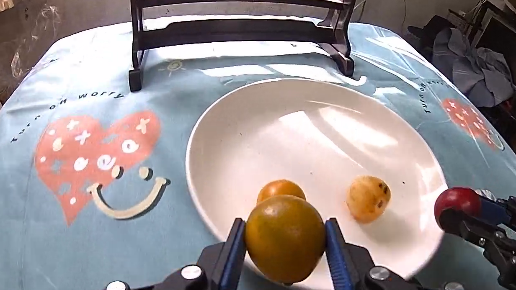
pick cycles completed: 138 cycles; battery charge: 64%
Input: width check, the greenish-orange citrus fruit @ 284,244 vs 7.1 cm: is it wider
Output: nope
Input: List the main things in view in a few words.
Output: Fruits, plate, dark stand, tablecloth, grippers
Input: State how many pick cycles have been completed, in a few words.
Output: 138 cycles
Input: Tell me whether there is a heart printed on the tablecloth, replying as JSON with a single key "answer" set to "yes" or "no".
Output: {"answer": "yes"}
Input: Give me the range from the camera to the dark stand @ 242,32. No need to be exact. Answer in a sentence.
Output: The depth of the dark stand @ 242,32 is 37 cm.
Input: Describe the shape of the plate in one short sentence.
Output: The plate is round.
